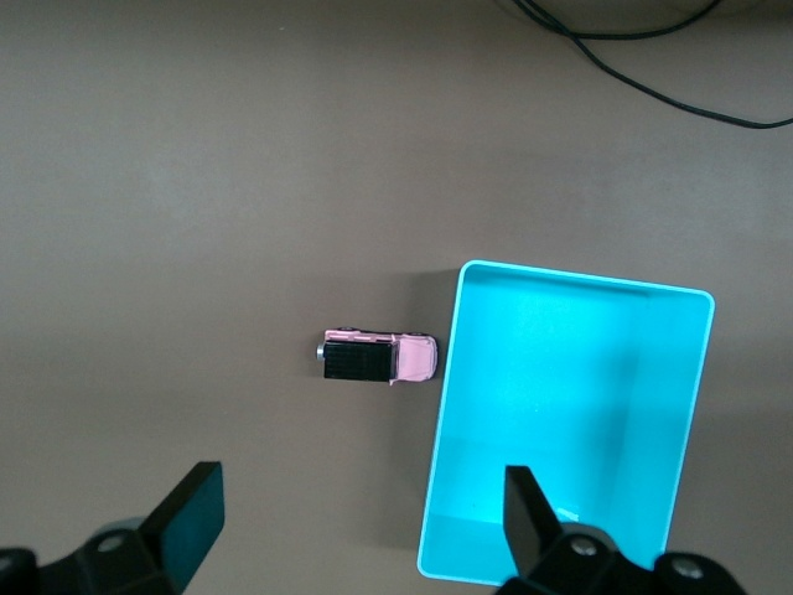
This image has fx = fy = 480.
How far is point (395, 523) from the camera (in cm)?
57.6
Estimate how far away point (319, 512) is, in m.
0.577
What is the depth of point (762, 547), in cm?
56.9
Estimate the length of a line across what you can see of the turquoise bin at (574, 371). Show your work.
True span ≈ 25.3 cm
Edges: (438, 415), (685, 451)
Span in pixels = √((685 - 438)² + (451 - 415)²) = 250 px
